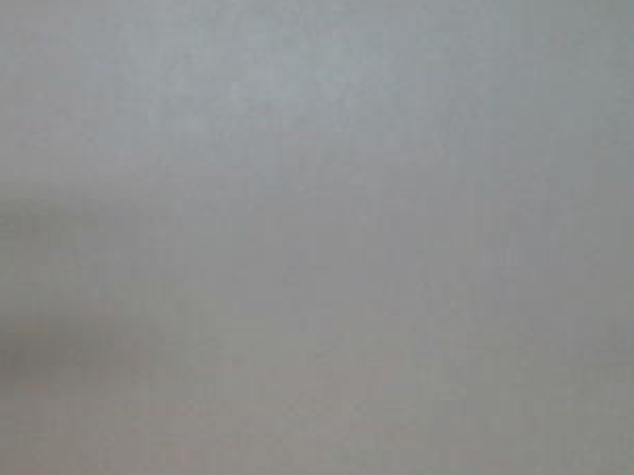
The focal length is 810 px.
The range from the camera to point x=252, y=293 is 0.58 m.
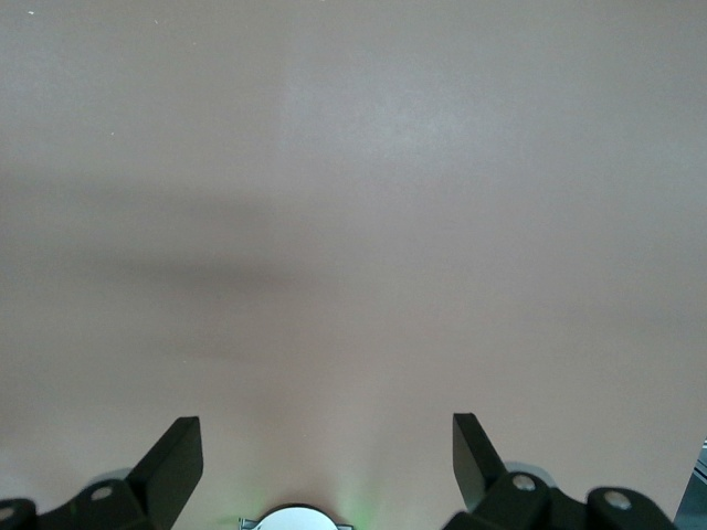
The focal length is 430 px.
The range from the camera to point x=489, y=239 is 0.60 m.
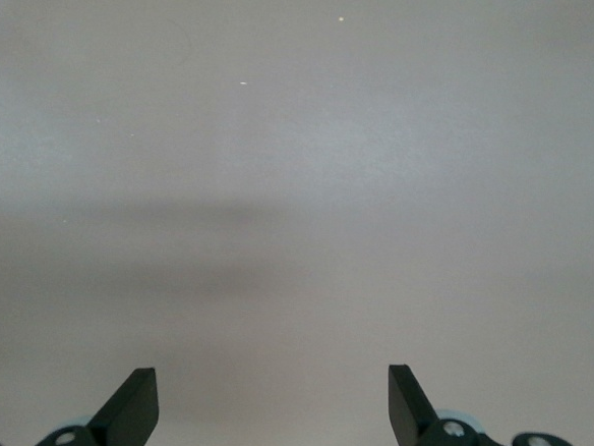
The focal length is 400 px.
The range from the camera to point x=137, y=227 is 0.54 m.
